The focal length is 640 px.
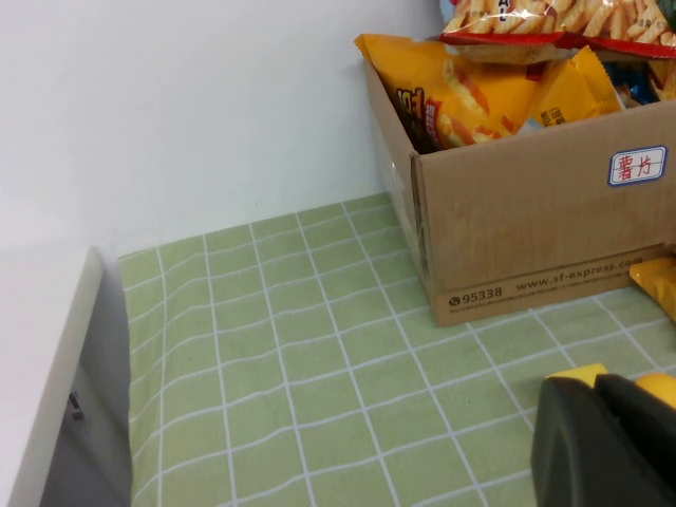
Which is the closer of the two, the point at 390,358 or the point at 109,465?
the point at 390,358

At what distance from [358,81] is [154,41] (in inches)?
7.64

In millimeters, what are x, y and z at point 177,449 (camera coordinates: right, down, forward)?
(-114, 136, 465)

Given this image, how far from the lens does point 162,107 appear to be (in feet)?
2.021

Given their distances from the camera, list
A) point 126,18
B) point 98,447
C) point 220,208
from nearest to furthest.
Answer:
point 126,18
point 220,208
point 98,447

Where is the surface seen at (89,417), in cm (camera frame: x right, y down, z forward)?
(-27.9, 17.7, 73.0)

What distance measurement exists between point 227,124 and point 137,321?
0.706 feet

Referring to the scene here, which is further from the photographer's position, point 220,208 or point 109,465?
point 109,465

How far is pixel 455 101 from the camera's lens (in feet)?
1.618

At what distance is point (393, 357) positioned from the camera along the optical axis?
0.503 m

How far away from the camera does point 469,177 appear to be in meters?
0.421

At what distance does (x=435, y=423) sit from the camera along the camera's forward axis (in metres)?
0.444

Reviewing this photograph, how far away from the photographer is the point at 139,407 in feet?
1.761

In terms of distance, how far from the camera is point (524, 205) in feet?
1.455

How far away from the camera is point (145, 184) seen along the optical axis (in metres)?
0.662

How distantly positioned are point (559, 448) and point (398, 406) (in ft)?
1.222

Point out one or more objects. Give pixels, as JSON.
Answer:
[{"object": "yellow block", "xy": [576, 372]}]

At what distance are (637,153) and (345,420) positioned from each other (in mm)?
271
